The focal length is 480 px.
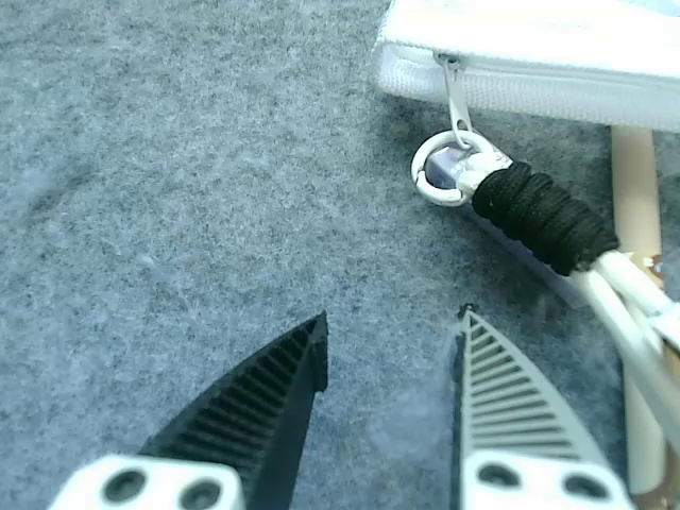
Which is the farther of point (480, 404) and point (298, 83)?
point (298, 83)

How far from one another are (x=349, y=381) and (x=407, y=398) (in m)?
0.02

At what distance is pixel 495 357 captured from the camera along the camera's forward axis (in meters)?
0.11

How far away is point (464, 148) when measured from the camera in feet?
0.45

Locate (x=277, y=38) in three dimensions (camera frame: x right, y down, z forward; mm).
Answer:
(-22, -76, 170)

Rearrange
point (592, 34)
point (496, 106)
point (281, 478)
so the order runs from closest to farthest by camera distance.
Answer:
point (281, 478) → point (592, 34) → point (496, 106)

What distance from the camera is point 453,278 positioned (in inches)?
5.75

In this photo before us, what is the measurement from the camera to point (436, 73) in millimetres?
138

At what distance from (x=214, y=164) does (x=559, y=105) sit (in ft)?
0.35

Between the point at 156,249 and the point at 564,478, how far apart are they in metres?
0.13

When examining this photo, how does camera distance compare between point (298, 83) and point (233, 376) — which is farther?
point (298, 83)

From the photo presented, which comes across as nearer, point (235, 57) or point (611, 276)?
point (611, 276)

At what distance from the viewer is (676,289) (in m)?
0.14

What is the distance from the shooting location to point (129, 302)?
0.16 meters

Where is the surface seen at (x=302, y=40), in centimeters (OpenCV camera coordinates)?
(-1.3, -7.5, 16.9)

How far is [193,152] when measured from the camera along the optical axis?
16.5cm

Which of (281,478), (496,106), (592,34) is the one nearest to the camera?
(281,478)

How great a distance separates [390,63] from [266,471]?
4.47 inches

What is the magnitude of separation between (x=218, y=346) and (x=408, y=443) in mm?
64

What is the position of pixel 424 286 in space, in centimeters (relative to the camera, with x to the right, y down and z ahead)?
(2.6, 1.0, 14.7)

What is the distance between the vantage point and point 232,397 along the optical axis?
0.10 meters

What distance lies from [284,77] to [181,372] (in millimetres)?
104

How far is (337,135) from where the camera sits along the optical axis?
160 millimetres
